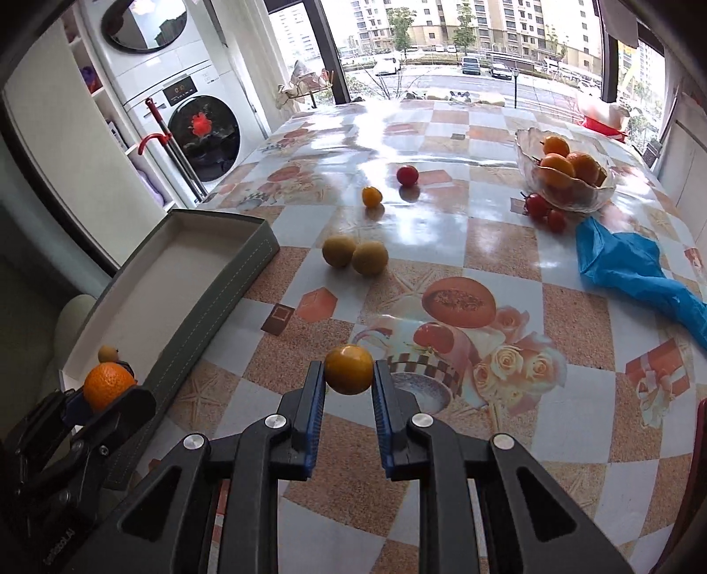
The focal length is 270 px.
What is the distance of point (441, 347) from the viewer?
16.3 cm

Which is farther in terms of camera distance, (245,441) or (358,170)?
(358,170)

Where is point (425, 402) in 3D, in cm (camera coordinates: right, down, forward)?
(4.6, 5.9, 14.7)

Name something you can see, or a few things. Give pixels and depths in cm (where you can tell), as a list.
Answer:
- small yellow-orange fruit (349,369): 11.1 cm
- small orange fruit (371,195): 24.5 cm
- blue glove (636,270)
- tray (212,292): 19.3 cm
- red tomato (407,175): 25.0 cm

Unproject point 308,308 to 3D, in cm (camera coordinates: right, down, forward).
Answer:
(-2.9, 0.5, 20.4)

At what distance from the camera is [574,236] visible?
18.0 centimetres

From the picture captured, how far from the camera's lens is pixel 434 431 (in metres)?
0.07

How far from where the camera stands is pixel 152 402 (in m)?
0.10

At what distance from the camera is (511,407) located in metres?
0.13

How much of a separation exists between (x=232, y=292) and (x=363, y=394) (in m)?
0.14

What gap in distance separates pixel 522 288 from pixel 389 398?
145 millimetres

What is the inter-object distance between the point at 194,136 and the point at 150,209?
0.61 m

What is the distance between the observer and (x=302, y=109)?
52.04 inches

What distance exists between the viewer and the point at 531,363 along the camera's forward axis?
0.456ft

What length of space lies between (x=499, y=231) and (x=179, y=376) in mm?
294

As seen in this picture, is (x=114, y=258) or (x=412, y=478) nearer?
(x=412, y=478)

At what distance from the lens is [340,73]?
123.4cm

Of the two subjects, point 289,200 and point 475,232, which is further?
point 289,200
